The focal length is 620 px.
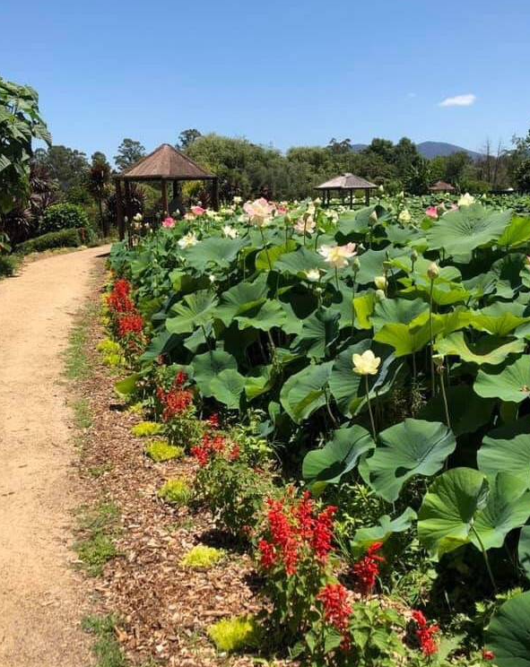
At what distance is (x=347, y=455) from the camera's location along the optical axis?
3.04 metres

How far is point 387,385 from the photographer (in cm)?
319

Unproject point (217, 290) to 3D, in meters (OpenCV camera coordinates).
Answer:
(-0.42, -0.38, 5.54)

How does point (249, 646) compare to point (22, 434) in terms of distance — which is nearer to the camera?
point (249, 646)

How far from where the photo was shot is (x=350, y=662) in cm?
176

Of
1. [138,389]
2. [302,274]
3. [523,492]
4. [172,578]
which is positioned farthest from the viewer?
[138,389]

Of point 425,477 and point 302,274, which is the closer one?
point 425,477

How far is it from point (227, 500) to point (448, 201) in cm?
1728

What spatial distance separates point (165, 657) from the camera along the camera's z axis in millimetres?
2279

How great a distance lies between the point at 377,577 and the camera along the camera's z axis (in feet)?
8.14

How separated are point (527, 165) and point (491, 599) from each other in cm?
5721

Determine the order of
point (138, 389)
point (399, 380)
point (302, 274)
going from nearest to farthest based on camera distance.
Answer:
point (399, 380), point (302, 274), point (138, 389)

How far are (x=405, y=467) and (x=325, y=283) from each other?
1848 mm

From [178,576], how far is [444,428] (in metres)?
1.34

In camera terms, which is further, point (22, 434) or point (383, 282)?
point (22, 434)

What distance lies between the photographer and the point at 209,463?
3.46m

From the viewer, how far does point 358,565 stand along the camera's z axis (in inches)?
79.5

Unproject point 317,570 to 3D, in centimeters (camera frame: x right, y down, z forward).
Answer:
(18, 81, 212)

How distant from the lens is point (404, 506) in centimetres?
285

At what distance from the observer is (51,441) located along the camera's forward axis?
434 centimetres

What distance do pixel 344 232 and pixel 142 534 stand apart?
2.89m

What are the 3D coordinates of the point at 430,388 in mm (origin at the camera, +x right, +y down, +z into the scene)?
(896, 298, 3365)

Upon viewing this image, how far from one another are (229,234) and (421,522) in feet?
12.4
